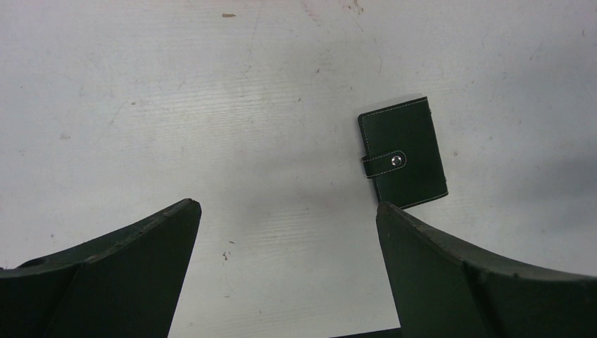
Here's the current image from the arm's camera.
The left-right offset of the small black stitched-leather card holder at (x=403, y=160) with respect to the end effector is 10.8 centimetres to the right.
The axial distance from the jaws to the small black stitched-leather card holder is 11.9 centimetres.
